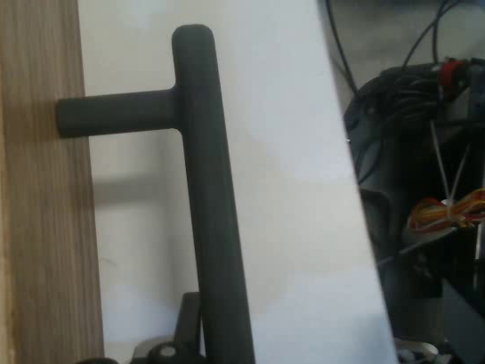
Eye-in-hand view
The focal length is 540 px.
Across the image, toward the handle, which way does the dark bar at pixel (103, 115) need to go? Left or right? right
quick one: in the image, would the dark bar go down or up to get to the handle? down
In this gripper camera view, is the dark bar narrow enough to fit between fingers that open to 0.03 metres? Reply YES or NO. YES
